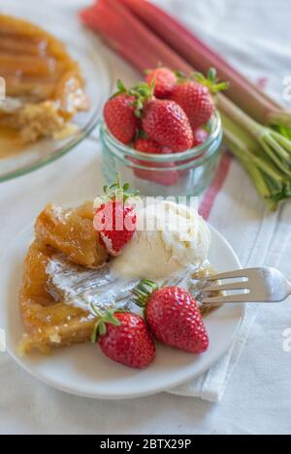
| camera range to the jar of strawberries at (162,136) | 24.9 inches. |
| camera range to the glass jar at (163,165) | 25.4 inches. |
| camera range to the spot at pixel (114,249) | 22.3 inches. |
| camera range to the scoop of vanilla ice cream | 22.3 inches. |
